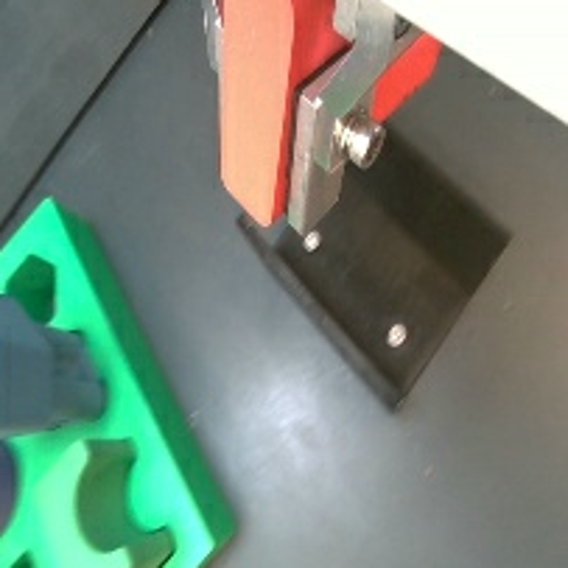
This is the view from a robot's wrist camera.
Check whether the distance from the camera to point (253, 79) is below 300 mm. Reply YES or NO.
YES

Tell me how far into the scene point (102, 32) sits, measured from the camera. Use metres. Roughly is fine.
Approx. 0.37 m

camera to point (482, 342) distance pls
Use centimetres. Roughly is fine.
Approx. 29 cm

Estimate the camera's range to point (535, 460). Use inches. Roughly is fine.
Approx. 11 in

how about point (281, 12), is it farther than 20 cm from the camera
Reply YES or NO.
NO

